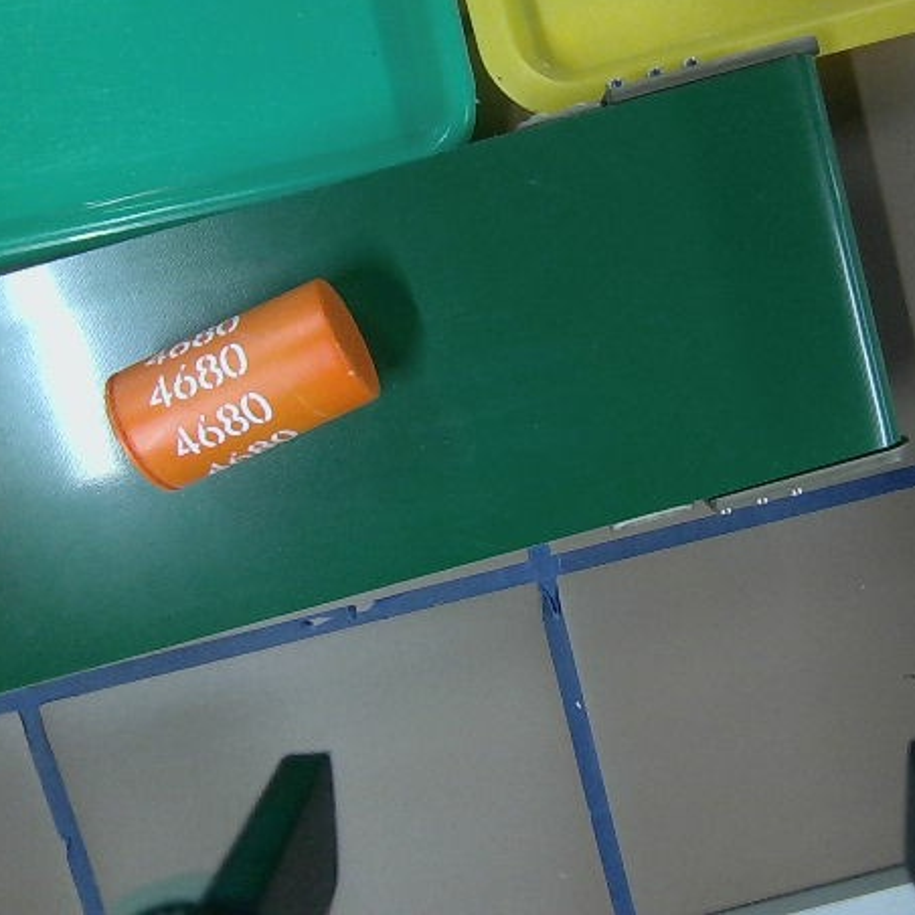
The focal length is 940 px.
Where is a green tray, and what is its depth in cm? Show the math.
Position in the image: (610, 302)
Endpoints: (301, 197), (404, 578)
Size in the image = sqrt((404 - 301)^2 + (578 - 197)^2) = 395 px
Physical size ≈ 14.5 cm
Depth = focal length * physical size / size in the image = 940 * 14.5 / 395 = 34.5 cm
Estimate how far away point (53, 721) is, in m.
0.43
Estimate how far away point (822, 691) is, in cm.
44.8
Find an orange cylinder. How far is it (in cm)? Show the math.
Position in the image: (201, 407)
Endpoints: (123, 444), (358, 331)
Size in the image = sqrt((358 - 123)^2 + (444 - 331)^2) = 261 px
Physical size ≈ 8.9 cm
Depth = focal length * physical size / size in the image = 940 * 8.9 / 261 = 32.1 cm
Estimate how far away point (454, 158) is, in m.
0.34
